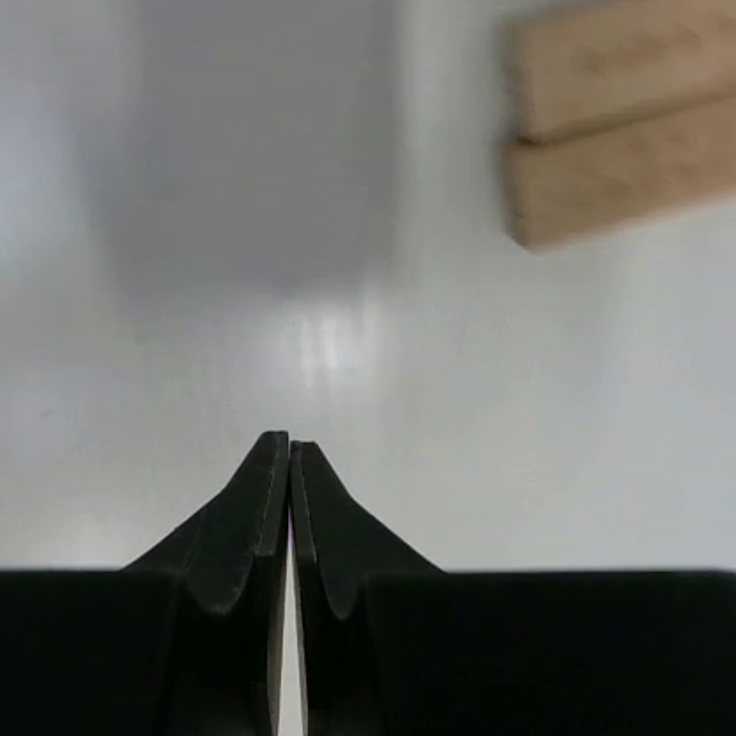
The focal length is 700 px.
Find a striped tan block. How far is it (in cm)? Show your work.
Pixel: (575, 186)
Edges: (668, 115), (689, 203)
Apparent span = √((689 - 668)² + (203 - 115)²) = 90 px
Real span ≈ 2.2 cm
Distance from the camera = focal length · real span / apparent span = 700 · 2.2 / 90 = 17.1 cm
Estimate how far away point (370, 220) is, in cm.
17.8
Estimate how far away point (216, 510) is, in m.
0.100
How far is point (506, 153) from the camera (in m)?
0.167
